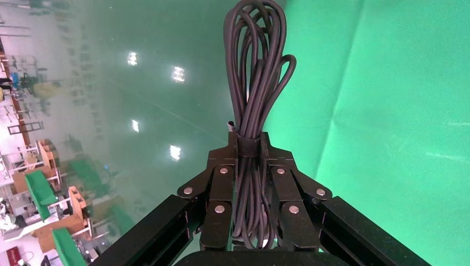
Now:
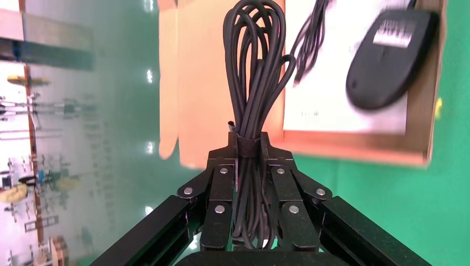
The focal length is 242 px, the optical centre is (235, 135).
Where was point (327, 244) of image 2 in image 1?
on the gripper
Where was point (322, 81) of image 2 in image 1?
out of view
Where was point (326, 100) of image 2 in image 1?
out of view
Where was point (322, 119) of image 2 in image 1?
out of view
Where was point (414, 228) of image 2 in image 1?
[442, 15]
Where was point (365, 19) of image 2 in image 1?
out of view
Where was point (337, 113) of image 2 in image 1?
out of view
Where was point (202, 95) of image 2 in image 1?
out of view
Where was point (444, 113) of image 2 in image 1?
out of view
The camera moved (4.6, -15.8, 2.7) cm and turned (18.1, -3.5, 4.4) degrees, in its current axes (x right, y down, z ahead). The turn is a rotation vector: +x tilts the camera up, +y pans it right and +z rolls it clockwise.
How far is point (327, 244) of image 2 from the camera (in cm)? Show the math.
Match in image 1: it moves with the camera, so can't triangulate
Depth ≈ 10.2 cm
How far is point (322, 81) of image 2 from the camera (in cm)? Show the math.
Match in image 1: out of view, so can't triangulate
Depth ≈ 29.4 cm
